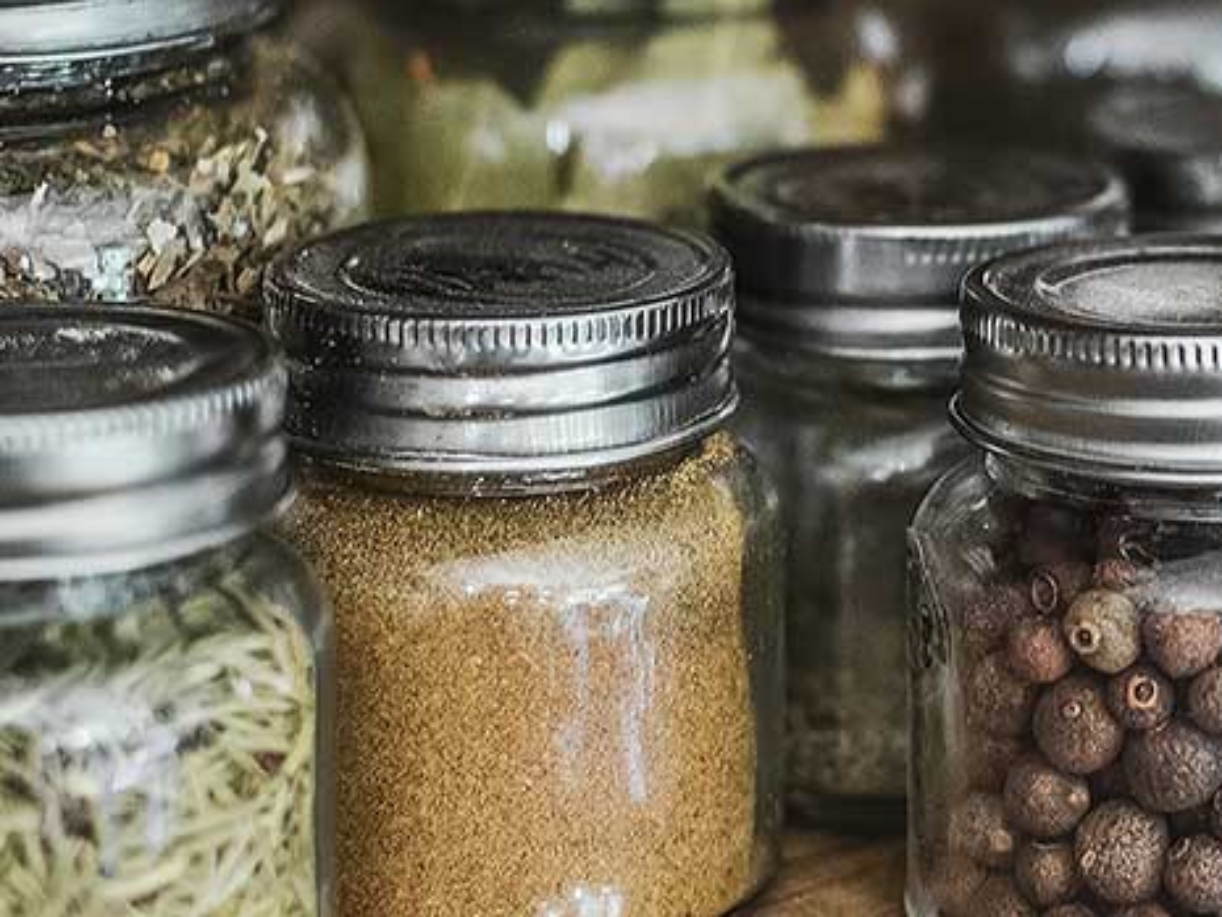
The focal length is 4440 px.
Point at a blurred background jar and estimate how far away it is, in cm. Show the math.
Pixel: (865, 405)
Edge pixels: (813, 815), (902, 148)
Span in the image = √((902 - 813)² + (815 - 148)²) = 673 px
Real span ≈ 6.6 cm
Distance = focal length × real span / span in the image = 4440 × 6.6 / 673 = 43.5 cm
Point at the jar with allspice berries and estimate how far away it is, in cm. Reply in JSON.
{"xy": [1199, 639], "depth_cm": 38.6}
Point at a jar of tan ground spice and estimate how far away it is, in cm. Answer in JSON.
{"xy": [532, 587], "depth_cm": 39.3}
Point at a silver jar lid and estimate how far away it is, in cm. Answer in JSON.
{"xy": [1202, 358], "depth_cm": 38.8}
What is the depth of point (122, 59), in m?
0.41
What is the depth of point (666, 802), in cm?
40.4
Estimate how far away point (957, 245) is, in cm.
43.0
